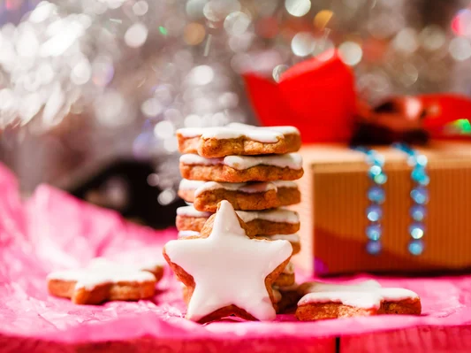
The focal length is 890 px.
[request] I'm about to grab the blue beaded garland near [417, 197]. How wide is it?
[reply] The blue beaded garland near [417, 197]: about 1 centimeter.
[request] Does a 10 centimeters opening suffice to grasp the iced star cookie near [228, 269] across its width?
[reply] yep
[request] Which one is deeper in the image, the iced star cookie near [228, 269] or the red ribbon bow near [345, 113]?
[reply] The red ribbon bow is the more distant one.
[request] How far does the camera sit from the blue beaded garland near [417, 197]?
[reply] About 48 centimeters from the camera.
